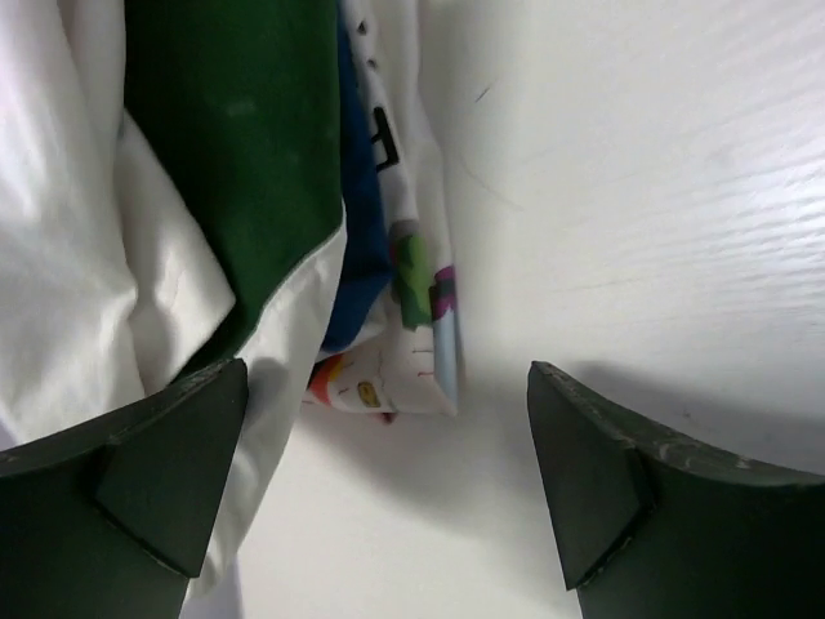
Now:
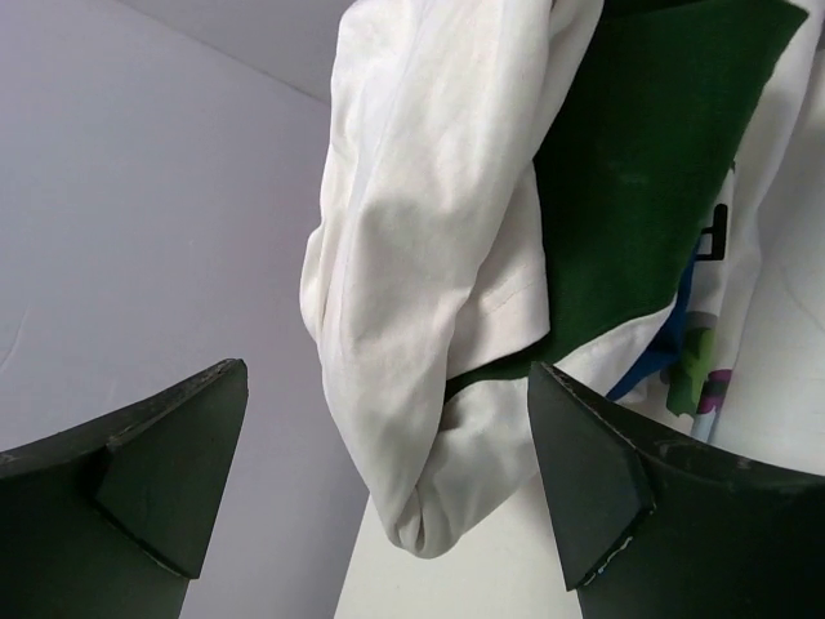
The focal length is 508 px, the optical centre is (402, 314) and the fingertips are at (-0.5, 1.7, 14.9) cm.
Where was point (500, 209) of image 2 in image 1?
[98, 191]
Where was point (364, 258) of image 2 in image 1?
out of view
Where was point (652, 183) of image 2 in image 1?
[260, 107]
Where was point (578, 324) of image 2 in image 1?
[257, 282]
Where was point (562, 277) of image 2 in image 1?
[225, 237]
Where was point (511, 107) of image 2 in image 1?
[28, 65]
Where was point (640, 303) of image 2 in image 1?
[307, 236]
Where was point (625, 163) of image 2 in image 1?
[224, 94]
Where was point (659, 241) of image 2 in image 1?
[295, 165]
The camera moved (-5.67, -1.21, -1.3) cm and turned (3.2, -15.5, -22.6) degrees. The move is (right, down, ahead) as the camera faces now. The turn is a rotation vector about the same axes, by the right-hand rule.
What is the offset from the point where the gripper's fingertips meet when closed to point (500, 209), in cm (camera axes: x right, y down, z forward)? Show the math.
Same point in image 1: (98, 191)
Lens distortion: small
With the camera's turn undone = (98, 191) rotated by (-3.2, 15.5, 22.6) degrees = (317, 161)
Disparity in x = 317 - 500 = -183 px
Pixels from centre = 317 - 402 = -85 px
Depth = (focal length * move right - pixels from centre * move ahead) / disparity = (508 * (-5.67) - (-85) * (-1.3)) / (-183) = (-2880.36 - 110.5) / (-183) = -2990.86 / (-183) = 16.3 cm
Right of the camera = (x - centre x) * depth / focal length = (500 - 402) * 16.3 / 508 = 3.1 cm
Down from the camera = (y - centre y) * depth / focal length = (209 - 314) * 16.3 / 508 = -3.4 cm
From the fingertips = (right, down, depth) - fingertips = (3.1, -3.4, 16.3) - (-0.5, 1.7, 14.9) = (3.6, -5.1, 1.4) cm
Between the fingers? no
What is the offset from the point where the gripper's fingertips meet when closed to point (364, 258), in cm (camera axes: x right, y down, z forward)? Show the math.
Same point in image 1: out of view, so can't triangulate
Estimated depth ≈ 17.8 cm
Right of the camera = (x - centre x) * depth / focal length = (364 - 402) * 17.8 / 508 = -1.3 cm
Down from the camera = (y - centre y) * depth / focal length = (258 - 314) * 17.8 / 508 = -2.0 cm
From the fingertips = (right, down, depth) - fingertips = (-1.3, -2.0, 17.8) - (-0.5, 1.7, 14.9) = (-0.8, -3.7, 2.9) cm
Between the fingers? no
